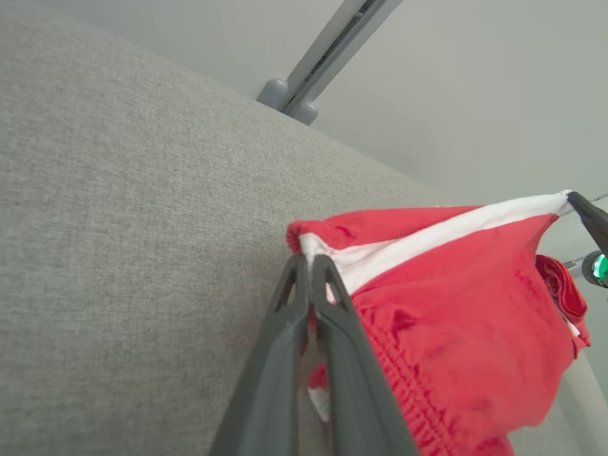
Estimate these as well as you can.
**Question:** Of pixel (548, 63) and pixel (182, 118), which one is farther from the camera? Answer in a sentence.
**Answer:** Seen from the camera, of pixel (182, 118) and pixel (548, 63) the further one is pixel (548, 63).

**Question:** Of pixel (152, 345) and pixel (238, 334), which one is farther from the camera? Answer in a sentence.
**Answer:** Seen from the camera, of pixel (238, 334) and pixel (152, 345) the further one is pixel (238, 334).

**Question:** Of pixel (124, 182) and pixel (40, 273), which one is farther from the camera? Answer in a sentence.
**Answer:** Seen from the camera, of pixel (40, 273) and pixel (124, 182) the further one is pixel (124, 182).

